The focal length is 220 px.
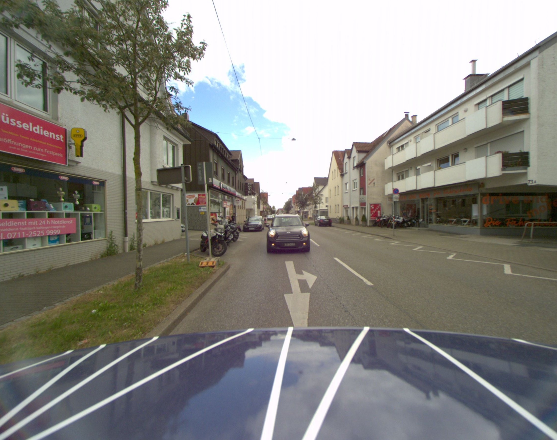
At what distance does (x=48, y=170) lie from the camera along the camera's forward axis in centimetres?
625

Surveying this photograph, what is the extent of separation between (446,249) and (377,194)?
15.6 metres

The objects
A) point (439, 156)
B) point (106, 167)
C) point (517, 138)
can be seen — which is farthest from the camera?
point (439, 156)

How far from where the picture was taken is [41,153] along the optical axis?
19.0ft

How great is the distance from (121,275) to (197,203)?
47.1ft

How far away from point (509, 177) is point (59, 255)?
1953 centimetres

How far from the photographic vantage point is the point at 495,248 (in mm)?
9174

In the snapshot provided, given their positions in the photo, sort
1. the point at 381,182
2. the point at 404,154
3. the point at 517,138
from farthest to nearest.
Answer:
1. the point at 381,182
2. the point at 404,154
3. the point at 517,138

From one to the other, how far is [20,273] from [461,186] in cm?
2103

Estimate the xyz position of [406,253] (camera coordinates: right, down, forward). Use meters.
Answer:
(5.42, 1.40, 9.17)

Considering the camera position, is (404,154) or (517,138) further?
(404,154)

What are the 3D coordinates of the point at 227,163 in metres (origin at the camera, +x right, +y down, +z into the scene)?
(-5.87, -6.64, 26.58)

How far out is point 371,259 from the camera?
7.86 metres

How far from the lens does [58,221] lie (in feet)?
21.9

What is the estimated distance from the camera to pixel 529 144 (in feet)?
34.3

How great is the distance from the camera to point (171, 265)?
24.7 ft

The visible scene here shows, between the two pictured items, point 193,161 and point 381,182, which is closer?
point 193,161

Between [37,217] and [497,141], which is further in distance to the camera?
[497,141]

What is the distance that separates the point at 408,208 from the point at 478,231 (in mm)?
10509

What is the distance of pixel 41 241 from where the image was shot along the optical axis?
6135mm

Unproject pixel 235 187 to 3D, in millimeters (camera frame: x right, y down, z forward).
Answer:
(-5907, -4575, 31602)

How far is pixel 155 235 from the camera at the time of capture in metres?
11.4

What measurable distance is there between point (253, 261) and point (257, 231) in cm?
1466
